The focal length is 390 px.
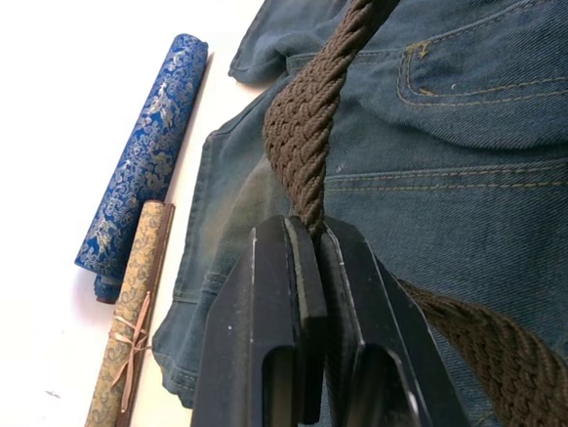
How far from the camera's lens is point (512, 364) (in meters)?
0.089

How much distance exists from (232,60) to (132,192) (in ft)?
0.714

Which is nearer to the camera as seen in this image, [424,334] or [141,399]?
[424,334]

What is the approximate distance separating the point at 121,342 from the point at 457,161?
1.399 ft

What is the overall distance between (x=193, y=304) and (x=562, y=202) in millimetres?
310

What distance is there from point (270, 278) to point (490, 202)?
0.115 meters

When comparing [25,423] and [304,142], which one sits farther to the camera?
[25,423]

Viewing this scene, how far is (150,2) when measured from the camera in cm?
60.5

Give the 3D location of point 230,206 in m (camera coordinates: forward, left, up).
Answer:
(0.359, 0.050, 0.006)

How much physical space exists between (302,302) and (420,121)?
0.153m

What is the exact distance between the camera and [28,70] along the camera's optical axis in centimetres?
51.7

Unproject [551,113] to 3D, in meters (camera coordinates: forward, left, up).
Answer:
(0.135, -0.094, 0.035)

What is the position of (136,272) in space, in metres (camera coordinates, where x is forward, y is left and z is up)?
(0.476, 0.186, -0.073)

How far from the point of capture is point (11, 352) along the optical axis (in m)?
0.483

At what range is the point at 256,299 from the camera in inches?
2.40

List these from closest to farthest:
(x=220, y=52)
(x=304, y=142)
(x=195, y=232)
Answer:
(x=304, y=142) → (x=195, y=232) → (x=220, y=52)

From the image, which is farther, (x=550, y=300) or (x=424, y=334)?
(x=550, y=300)

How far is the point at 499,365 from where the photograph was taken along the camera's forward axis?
3.58 inches

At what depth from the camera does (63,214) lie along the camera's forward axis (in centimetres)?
52.3

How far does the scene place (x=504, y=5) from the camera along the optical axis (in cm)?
17.6

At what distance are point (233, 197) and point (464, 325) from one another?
0.925 ft

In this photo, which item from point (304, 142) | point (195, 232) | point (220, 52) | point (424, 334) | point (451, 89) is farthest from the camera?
point (220, 52)

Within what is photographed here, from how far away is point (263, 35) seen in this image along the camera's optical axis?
1.374ft
